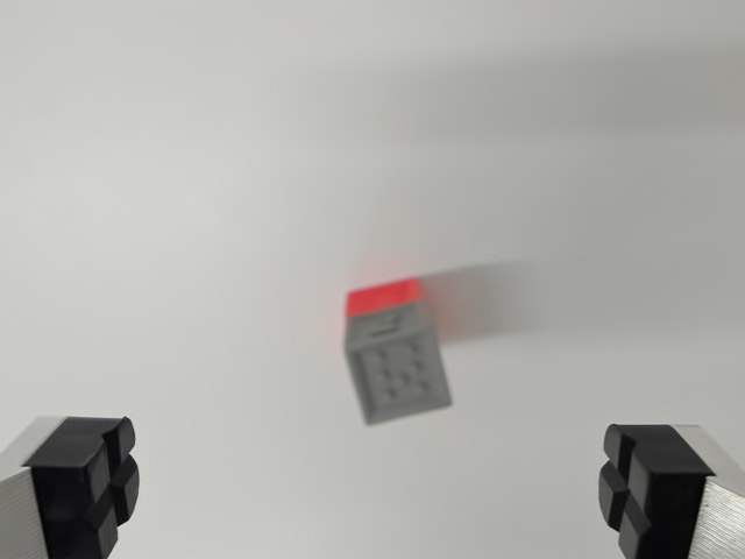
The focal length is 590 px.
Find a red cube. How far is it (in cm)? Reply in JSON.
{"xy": [382, 296], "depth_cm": 41.9}
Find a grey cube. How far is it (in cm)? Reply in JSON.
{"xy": [401, 368], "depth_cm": 35.0}
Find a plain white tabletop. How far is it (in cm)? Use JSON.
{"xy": [187, 176], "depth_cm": 42.0}
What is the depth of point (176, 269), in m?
0.438
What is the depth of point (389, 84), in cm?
40.6
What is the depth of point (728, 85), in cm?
41.1
